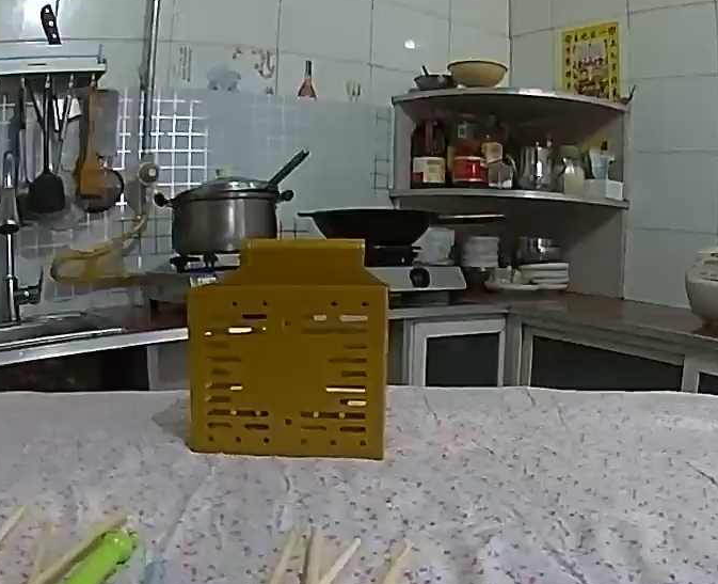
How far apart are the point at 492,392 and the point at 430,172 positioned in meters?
1.500

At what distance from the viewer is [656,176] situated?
74.32 inches

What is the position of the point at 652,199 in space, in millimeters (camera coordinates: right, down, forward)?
(894, -327, 1903)

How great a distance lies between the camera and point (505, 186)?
197.0cm

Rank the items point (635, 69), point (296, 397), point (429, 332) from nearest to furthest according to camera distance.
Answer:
point (296, 397), point (429, 332), point (635, 69)

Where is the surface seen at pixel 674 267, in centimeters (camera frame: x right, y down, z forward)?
(94.4, -11.2, 184.0)

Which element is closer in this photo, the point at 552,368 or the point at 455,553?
the point at 455,553

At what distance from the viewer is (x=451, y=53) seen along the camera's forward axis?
7.373ft

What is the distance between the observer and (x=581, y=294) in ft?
6.645

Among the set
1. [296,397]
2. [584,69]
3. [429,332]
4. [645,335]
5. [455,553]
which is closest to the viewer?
[455,553]

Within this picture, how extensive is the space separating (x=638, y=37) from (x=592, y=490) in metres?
1.945

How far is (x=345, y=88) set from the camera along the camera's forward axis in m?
2.029

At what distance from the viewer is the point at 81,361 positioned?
1.186 m

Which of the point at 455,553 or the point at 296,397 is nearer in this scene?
the point at 455,553

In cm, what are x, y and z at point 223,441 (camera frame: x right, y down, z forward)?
(-10.6, 11.3, 49.4)

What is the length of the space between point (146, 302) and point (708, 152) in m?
1.631

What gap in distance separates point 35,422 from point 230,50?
148.4 centimetres

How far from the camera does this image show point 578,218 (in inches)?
84.41

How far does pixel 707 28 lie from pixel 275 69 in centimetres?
128.9

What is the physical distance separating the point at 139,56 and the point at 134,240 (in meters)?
0.514

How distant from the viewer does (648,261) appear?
192.0 centimetres

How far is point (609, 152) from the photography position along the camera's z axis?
1.971 metres

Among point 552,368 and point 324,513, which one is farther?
point 552,368
